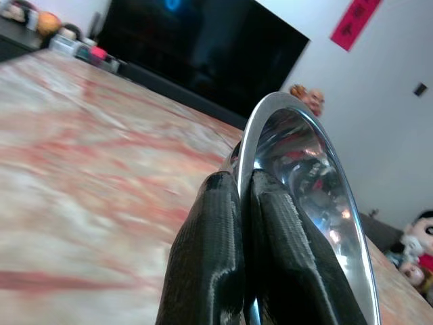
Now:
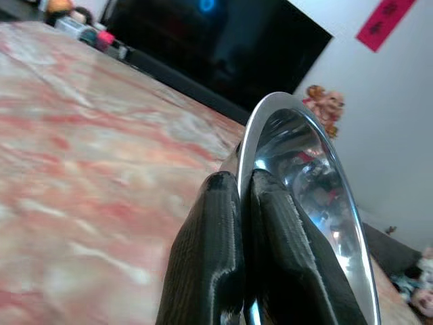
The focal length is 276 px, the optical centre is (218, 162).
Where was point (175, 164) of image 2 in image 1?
[202, 171]
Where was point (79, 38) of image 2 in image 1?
[74, 56]
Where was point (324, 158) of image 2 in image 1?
moved
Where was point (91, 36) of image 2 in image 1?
[85, 52]
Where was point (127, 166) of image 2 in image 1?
[170, 178]
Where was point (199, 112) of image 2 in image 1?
[203, 121]
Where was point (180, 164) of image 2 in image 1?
[205, 172]
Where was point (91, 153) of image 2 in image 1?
[142, 169]
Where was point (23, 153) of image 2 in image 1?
[100, 174]
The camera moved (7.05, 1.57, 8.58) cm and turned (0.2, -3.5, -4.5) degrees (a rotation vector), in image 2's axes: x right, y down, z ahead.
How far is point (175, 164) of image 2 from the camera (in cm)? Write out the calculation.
In image 1: (202, 171)
Lens distortion: small
Corrected for the turn = (202, 171) rotated by (-0.2, 3.5, 4.5) degrees = (218, 171)
Disparity in x = 218 - 175 = 43 px
Pixels from centre = 218 - 218 = 0 px
Depth = (focal length · move right - pixels from centre · move ahead) / disparity = (276 · 7.05 - 0 · 8.58) / 43 = (1945.8 - 0) / 43 = 1945.8 / 43 = 45.3 cm
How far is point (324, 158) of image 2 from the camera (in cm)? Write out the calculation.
In image 1: it moved, so can't triangulate
Estimated depth ≈ 19.5 cm
